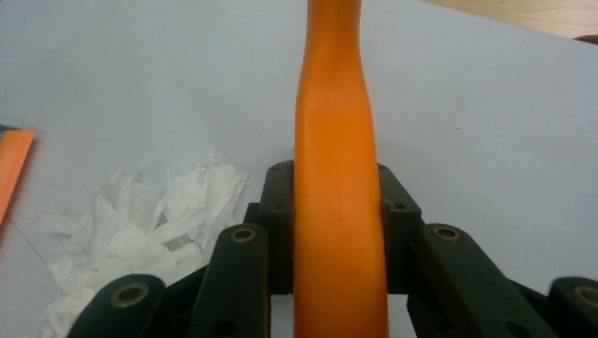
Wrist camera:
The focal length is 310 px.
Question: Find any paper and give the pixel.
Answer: x=133, y=217

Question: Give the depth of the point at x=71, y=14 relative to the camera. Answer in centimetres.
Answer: About 30.2 cm.

